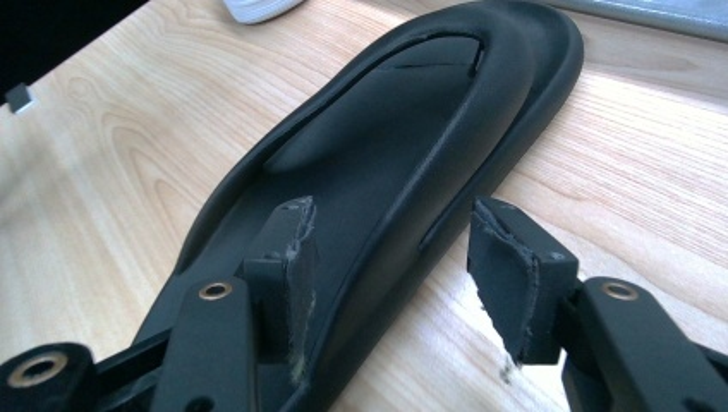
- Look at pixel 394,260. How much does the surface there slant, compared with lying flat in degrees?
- about 77 deg
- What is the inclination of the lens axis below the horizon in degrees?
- about 55 deg
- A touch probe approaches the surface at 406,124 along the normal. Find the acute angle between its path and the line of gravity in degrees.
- about 5 deg
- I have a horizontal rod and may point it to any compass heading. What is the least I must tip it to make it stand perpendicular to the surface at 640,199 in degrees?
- about 90 deg
